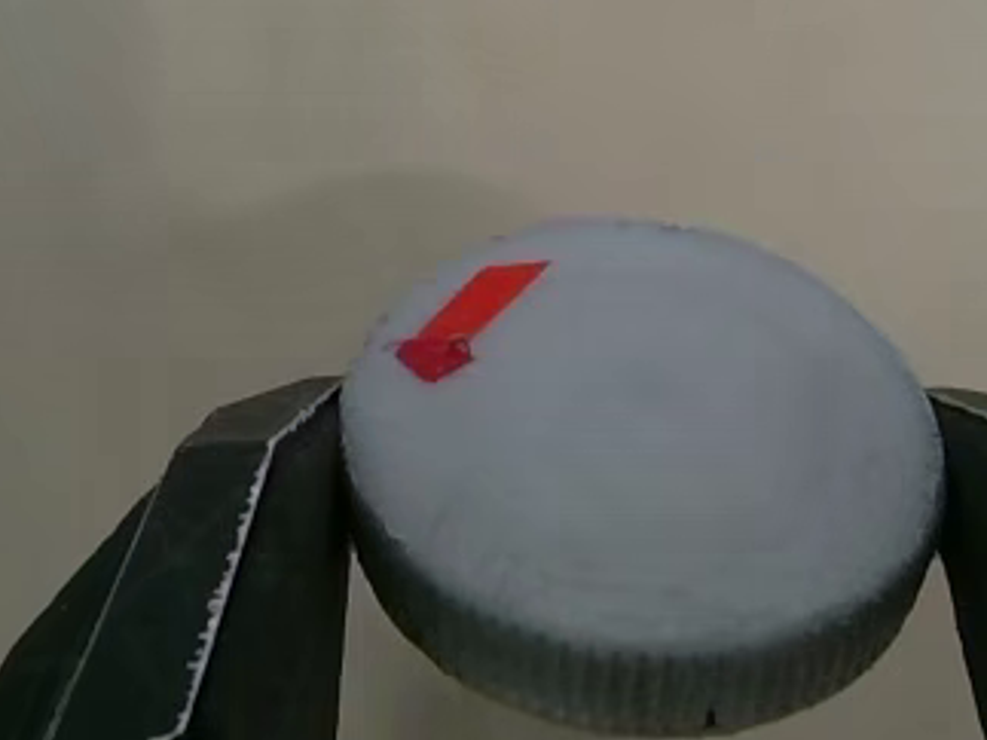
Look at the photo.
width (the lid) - 4.3 centimeters.
